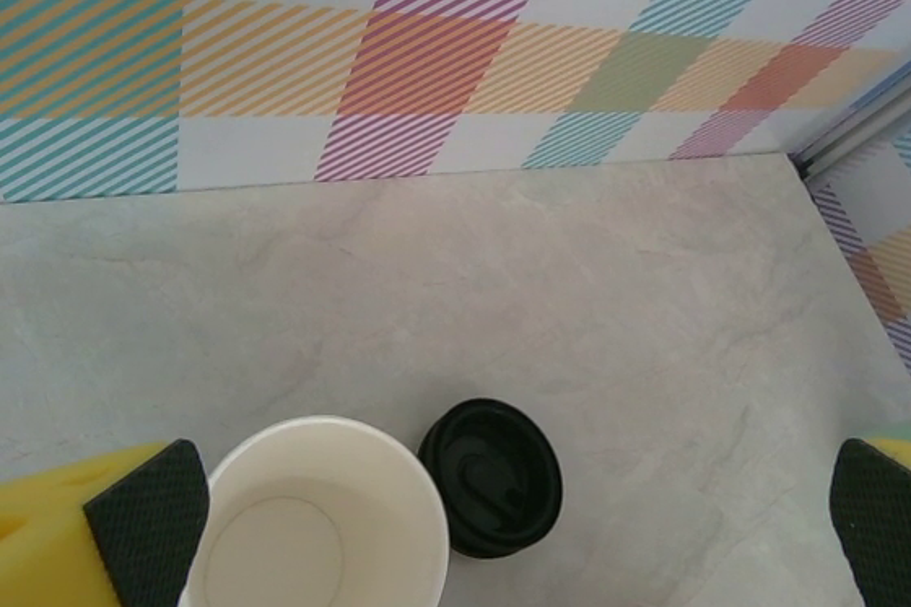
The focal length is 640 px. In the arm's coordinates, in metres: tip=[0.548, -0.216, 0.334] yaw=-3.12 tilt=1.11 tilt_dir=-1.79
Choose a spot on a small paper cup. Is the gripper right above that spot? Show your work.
Small paper cup: pixel (316, 532)
Where the gripper would land: (260, 603)
Gap right in the picture ≈ 0.020 m
Gap up in the picture ≈ 0.031 m
Picture right, in the arm's axes = (cos(yaw), sin(yaw)) = (cos(-3.12), sin(-3.12)) = (-1.000, -0.022)
Picture up, in the arm's axes = (-sin(yaw), cos(yaw)) = (0.022, -1.000)
Move = gap right · picture right + gap up · picture up = 0.020 · (-1.000, -0.022) + 0.031 · (0.022, -1.000) = (-0.019, -0.031) m
Target = tip + move = (0.548, -0.216) + (-0.019, -0.031) = (0.529, -0.247) m
Length of the move = √((-0.019)² + (-0.031)²) = 0.036 m
Lined up (within 0.02 m)? 0.036 ≥ 0.02, so no
